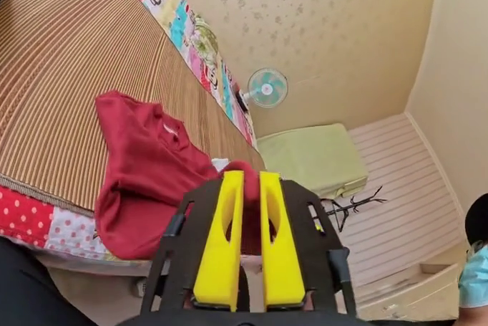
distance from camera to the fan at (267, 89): 5.8 ft
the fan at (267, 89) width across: 1.2 ft
